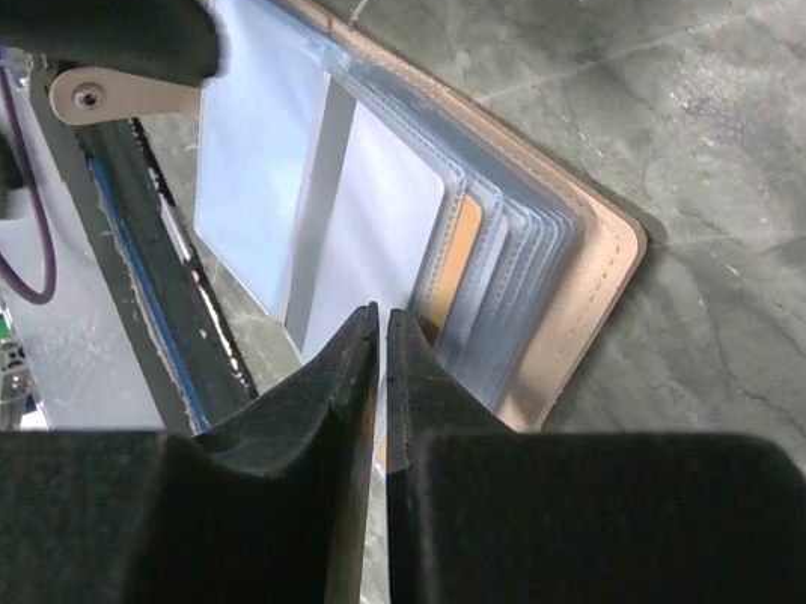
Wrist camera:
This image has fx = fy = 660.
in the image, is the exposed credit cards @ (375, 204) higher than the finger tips Yes.
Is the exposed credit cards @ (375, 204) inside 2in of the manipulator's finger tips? Yes.
